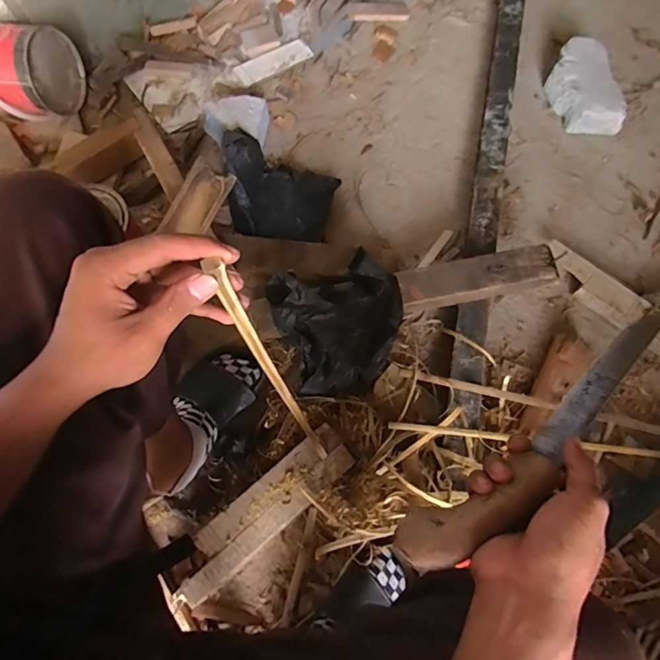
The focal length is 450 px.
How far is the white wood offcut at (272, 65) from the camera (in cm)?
100.5
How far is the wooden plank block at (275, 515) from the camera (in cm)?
68.7
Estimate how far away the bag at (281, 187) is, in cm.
86.0
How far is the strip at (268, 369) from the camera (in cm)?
44.3
